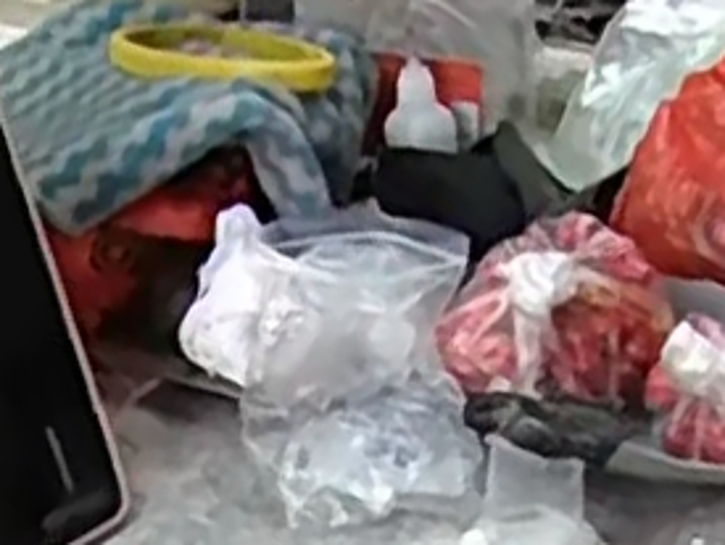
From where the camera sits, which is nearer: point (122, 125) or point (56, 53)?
point (122, 125)

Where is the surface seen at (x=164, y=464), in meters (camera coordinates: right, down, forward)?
(-0.070, 0.068, 0.571)

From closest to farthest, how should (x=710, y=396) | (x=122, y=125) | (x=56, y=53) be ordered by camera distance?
(x=710, y=396) < (x=122, y=125) < (x=56, y=53)

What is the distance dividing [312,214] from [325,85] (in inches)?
3.06

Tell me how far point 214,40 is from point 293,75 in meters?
0.067

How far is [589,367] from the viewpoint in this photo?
1.850 ft

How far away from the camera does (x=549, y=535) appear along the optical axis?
500 millimetres

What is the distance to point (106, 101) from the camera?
640mm

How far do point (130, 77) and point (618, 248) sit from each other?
0.219 meters

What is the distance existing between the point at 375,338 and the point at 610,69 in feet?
0.832

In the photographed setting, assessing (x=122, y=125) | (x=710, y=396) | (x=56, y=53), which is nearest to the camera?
(x=710, y=396)

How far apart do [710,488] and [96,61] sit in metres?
0.317

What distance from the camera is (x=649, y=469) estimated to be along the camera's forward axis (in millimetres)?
532

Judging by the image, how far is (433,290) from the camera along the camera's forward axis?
1.905 ft

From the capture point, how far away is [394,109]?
715 millimetres

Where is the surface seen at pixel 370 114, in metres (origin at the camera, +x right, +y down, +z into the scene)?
(0.004, -0.071, 0.727)

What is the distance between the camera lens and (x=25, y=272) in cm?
52.1

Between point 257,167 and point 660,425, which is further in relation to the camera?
point 257,167

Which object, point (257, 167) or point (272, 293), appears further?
point (257, 167)

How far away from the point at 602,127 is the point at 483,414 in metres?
0.261

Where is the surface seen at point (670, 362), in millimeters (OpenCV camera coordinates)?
(106, 31, 549)

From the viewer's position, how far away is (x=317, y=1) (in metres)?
0.781

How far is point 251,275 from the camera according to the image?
56.3cm
